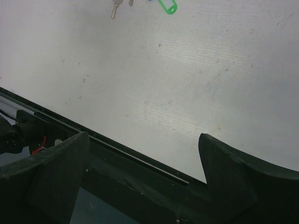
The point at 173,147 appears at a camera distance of 37 cm.
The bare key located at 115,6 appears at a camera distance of 39 cm.
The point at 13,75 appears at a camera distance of 56 cm.
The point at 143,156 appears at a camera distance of 41 cm.
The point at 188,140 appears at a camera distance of 36 cm.
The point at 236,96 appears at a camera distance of 32 cm.
